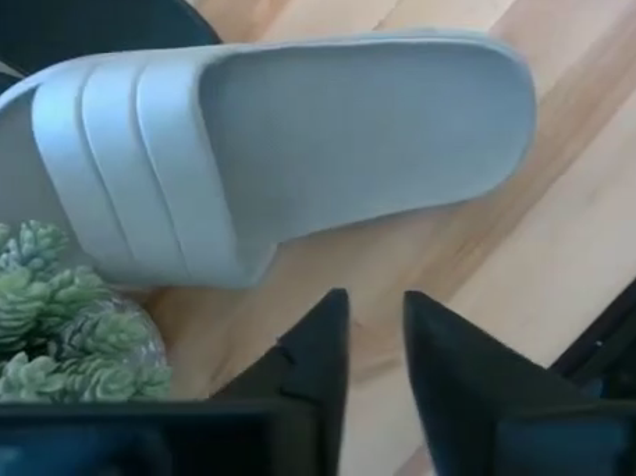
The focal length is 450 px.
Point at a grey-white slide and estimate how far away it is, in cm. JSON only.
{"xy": [209, 151], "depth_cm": 16.3}
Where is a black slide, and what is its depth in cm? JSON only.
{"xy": [39, 18], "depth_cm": 21.8}
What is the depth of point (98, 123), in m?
0.163
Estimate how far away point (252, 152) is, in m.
0.190
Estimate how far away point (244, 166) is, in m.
0.191
